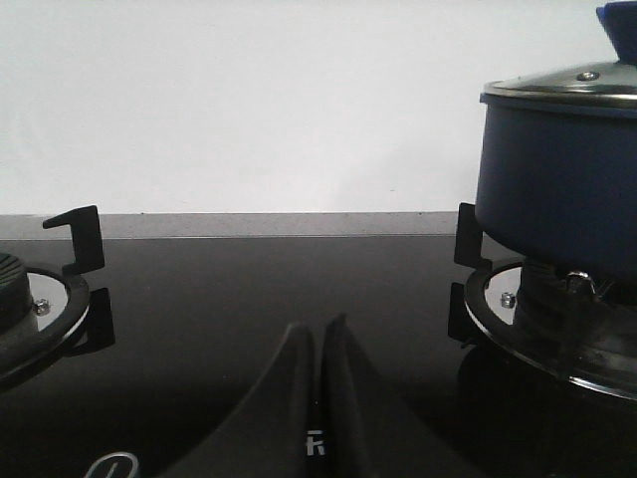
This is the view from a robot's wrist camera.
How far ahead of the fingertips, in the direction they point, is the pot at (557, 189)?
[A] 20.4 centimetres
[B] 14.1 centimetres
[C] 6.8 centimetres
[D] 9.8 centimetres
[B]
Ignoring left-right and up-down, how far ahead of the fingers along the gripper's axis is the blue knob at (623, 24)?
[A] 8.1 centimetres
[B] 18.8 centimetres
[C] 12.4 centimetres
[B]
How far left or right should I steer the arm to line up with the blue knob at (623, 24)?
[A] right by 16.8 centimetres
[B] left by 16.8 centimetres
[A]
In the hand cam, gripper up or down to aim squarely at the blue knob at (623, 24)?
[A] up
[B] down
[A]
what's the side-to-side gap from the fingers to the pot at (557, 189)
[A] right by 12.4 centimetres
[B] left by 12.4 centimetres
[A]
